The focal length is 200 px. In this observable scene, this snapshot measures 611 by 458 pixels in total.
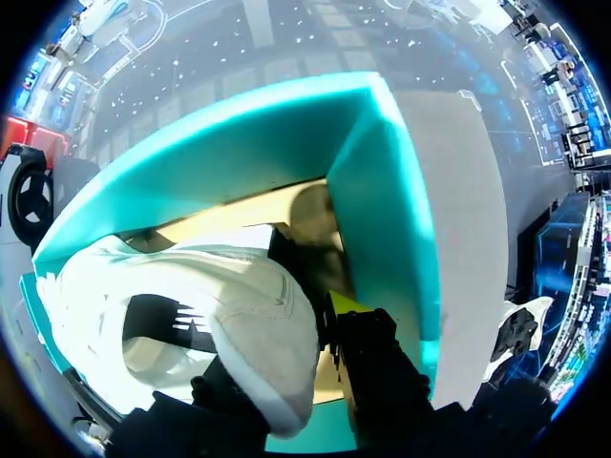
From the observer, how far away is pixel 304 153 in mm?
102

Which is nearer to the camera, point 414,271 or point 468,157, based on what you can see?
point 414,271

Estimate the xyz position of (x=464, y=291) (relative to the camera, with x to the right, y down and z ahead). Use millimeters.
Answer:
(214, 99, 207)

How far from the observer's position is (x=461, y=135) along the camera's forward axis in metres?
0.202

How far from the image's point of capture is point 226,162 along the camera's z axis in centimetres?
8.3

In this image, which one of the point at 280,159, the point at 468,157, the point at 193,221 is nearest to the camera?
the point at 280,159

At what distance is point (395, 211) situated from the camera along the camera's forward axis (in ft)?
0.217

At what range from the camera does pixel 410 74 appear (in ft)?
0.650

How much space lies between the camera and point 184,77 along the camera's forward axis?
0.185 metres

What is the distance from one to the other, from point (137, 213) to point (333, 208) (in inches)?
6.52

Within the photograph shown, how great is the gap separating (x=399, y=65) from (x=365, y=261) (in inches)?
10.46

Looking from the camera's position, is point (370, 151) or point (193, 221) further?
point (193, 221)

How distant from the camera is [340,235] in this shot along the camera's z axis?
0.187 metres

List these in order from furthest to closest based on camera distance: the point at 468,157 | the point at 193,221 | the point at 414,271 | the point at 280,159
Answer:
the point at 468,157
the point at 193,221
the point at 280,159
the point at 414,271

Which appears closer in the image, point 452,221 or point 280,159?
point 280,159

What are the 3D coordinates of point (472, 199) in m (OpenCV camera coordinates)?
(0.215, -0.027, 0.204)

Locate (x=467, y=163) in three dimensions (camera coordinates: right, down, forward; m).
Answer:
(0.211, -0.076, 0.203)

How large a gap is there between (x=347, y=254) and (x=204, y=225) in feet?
0.459

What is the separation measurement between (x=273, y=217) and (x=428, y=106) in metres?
0.238

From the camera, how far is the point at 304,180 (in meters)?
0.180

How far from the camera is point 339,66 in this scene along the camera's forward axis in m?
0.194

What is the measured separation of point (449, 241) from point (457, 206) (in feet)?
0.151

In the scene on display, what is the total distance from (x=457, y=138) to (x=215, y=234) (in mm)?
316
